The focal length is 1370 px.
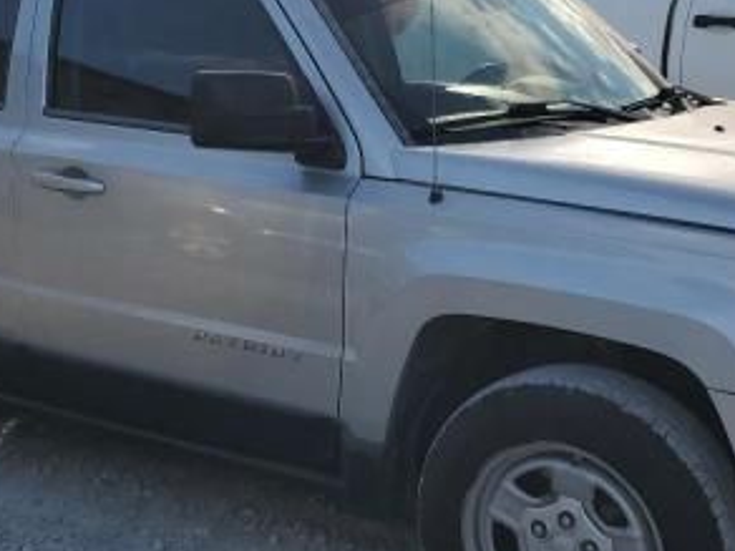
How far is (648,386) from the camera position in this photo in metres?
3.08

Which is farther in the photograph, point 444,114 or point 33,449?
point 33,449

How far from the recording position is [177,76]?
3.90 metres

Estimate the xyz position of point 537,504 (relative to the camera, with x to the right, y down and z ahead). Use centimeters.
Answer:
(40, 54, 321)

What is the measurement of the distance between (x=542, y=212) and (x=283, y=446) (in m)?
1.04

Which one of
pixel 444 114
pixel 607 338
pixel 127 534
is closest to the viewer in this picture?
pixel 607 338

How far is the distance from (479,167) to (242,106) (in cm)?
59

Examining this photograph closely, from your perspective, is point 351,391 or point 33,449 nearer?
point 351,391

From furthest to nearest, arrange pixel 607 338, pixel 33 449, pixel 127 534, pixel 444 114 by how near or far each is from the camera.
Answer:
pixel 33 449 > pixel 127 534 > pixel 444 114 > pixel 607 338

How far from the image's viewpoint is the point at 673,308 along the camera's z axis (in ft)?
9.55

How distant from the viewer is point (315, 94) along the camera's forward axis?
3.57 meters

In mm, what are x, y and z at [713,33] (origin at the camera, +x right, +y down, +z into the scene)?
(1890, -1319, 7460)

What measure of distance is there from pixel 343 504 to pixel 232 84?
3.80ft

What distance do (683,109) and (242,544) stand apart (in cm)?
188

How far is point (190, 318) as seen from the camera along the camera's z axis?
150 inches

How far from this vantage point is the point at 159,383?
3.94 meters

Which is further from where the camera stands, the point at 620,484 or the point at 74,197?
the point at 74,197

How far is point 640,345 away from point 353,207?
851mm

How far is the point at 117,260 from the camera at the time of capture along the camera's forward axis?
13.0 feet

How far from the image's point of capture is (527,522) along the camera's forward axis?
3.23 m

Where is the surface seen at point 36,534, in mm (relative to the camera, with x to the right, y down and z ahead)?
(-1029, 807, 4288)

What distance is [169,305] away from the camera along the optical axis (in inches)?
152

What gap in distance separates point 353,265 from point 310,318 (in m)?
0.21
